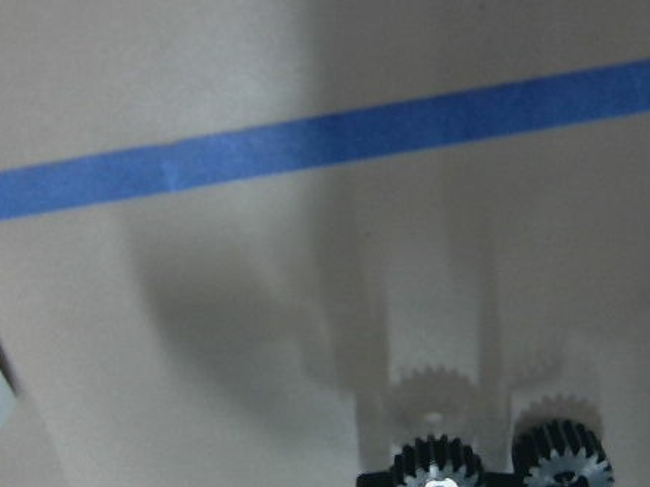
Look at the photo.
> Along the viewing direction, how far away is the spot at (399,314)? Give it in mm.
About 146 millimetres.
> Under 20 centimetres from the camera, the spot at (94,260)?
Yes.
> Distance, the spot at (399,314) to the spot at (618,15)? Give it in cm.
About 7.2 centimetres.
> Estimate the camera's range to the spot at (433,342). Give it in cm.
About 14.8 centimetres.
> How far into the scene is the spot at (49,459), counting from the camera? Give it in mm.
About 167 millimetres.
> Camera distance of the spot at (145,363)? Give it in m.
About 0.155 metres.
